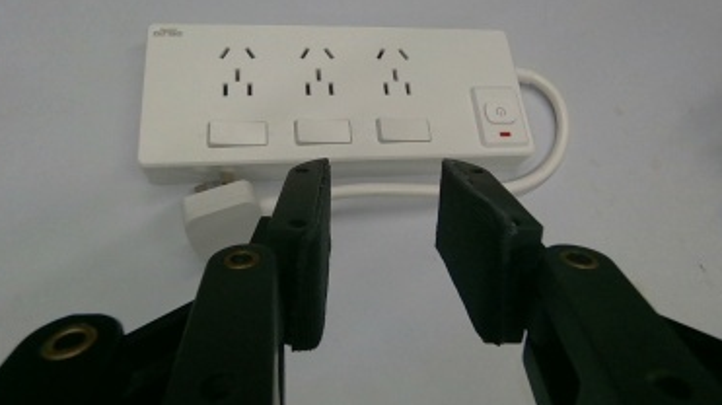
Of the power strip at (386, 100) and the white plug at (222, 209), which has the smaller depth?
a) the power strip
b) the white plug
b
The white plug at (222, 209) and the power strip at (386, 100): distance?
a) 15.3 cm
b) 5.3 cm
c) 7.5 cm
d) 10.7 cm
d
